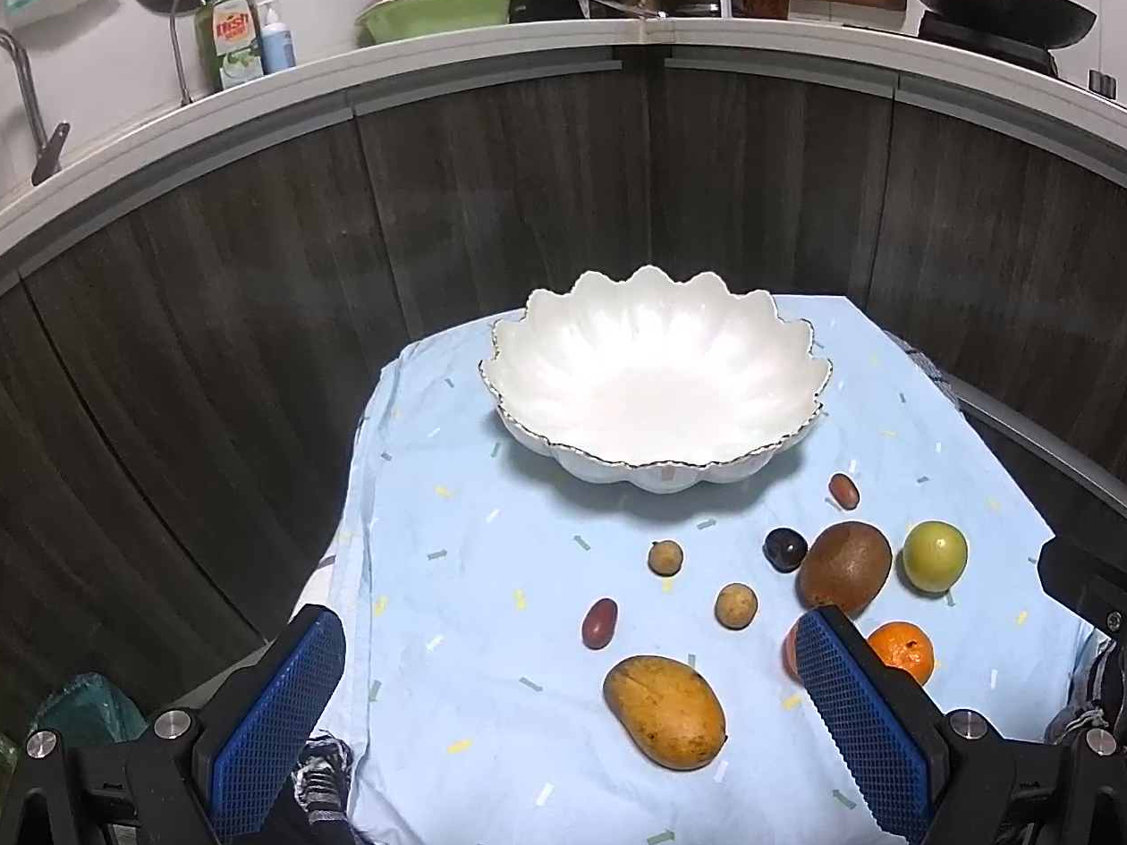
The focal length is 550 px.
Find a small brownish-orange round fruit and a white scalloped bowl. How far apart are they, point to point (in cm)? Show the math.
Small brownish-orange round fruit: pixel (901, 646), depth ≈ 25.3 cm
White scalloped bowl: pixel (653, 383), depth ≈ 50.1 cm
Offset in the image plane ≈ 20.3 cm
Depth offset = 50.1 - 25.3 = 24.8 cm
Straight-line distance = √(offset in the image plane² + depth offset²) = √(20.3² + 24.8²) = 32.0 cm
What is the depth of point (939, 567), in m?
0.29
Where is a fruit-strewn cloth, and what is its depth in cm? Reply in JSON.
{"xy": [498, 778], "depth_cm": 25.7}
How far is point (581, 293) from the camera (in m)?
0.53
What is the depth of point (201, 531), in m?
0.59
